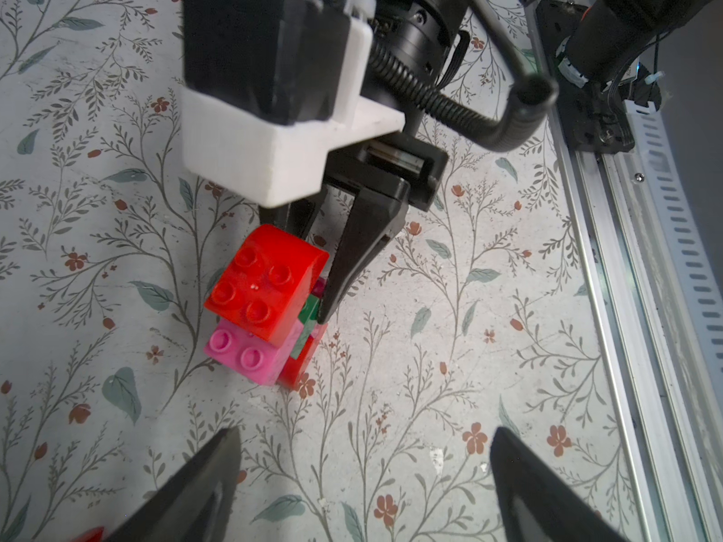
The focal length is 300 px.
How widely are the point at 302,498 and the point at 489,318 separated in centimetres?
17.6

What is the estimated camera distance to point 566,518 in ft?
0.201

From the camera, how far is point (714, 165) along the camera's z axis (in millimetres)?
325

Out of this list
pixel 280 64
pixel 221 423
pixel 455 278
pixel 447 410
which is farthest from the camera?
pixel 455 278

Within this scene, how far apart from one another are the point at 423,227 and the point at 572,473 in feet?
0.650

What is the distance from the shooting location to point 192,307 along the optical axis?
0.700 ft

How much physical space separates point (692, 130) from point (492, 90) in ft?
0.768

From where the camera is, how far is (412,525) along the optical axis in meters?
0.191

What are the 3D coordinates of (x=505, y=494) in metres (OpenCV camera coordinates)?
(0.040, 0.059, 0.085)

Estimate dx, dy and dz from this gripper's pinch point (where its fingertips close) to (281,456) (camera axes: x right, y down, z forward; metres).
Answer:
(-0.051, 0.061, 0.098)

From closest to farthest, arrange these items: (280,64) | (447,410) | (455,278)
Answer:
(280,64), (447,410), (455,278)

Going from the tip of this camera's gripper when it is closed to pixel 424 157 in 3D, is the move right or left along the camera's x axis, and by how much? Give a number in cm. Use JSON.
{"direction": "right", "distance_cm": 3.0}

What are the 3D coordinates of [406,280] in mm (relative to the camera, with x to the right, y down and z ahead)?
(35, 7, 241)

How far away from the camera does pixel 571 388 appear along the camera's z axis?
231 mm

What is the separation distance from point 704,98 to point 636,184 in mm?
182

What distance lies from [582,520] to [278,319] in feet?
0.336

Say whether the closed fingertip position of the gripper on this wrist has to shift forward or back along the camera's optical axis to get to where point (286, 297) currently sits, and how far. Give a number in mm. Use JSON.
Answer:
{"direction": "forward", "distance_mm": 29}

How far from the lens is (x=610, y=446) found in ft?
0.728

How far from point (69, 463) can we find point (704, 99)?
0.673m

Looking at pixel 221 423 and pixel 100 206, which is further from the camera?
pixel 100 206

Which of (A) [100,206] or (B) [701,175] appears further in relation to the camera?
(B) [701,175]

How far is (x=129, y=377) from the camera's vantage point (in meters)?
0.196

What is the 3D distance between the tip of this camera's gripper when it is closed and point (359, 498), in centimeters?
12.9

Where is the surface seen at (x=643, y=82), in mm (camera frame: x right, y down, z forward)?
(325, -204, 348)

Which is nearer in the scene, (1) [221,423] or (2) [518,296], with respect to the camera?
(1) [221,423]

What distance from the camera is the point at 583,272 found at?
0.265m

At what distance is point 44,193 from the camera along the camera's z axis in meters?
0.224
